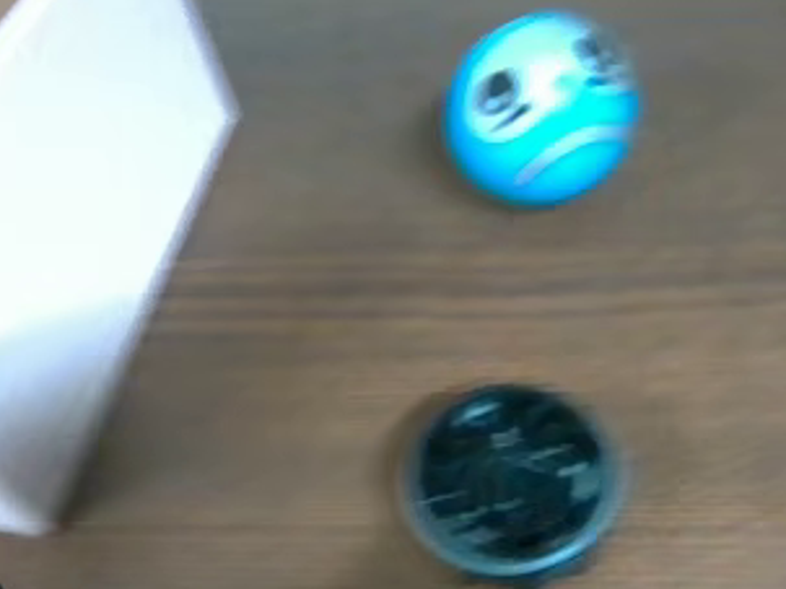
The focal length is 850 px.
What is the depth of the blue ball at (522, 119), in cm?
26.6
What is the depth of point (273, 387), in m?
0.267
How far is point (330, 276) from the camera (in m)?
0.291
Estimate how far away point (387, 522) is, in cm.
23.2
